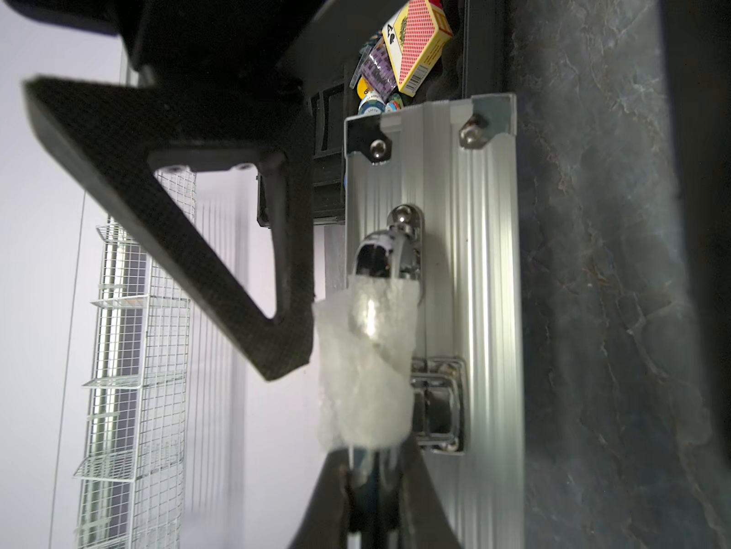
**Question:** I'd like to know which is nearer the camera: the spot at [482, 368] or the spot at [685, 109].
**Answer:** spot at [482, 368]

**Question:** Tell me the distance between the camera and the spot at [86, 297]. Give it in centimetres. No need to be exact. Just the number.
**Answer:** 52

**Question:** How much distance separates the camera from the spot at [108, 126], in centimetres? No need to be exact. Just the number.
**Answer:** 7

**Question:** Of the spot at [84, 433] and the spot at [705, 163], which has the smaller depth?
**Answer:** spot at [705, 163]

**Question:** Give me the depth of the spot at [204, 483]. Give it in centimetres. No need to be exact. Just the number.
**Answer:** 57

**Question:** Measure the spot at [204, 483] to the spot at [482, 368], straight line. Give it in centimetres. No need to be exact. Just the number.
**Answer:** 66

